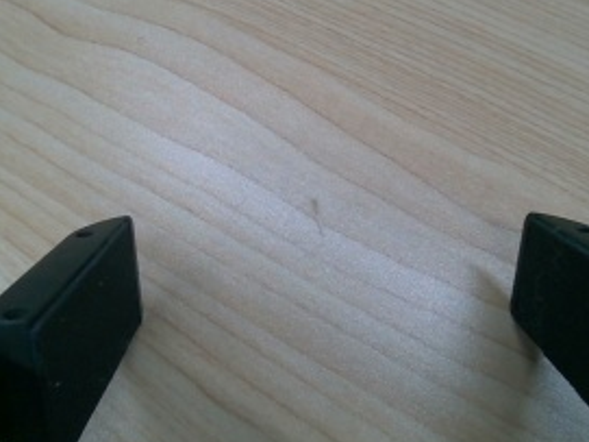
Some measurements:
What's the camera depth reading for the point at (240, 251)? about 10.8 cm
How much depth separates the point at (116, 438) from the point at (205, 103)? about 3.8 cm
What distance separates the point at (92, 142) from the camera? about 12.1 cm
